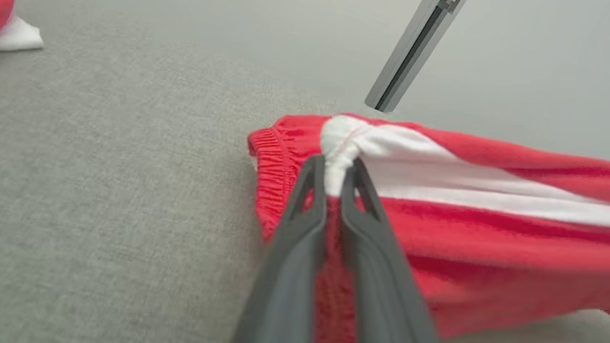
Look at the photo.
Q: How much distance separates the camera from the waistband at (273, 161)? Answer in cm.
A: 20.2
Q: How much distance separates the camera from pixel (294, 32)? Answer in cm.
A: 64.8
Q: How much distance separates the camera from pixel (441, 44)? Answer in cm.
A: 65.0
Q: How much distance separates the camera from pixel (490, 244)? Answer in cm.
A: 11.2
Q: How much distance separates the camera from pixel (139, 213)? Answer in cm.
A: 19.2
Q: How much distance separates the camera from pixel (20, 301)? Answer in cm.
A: 14.8
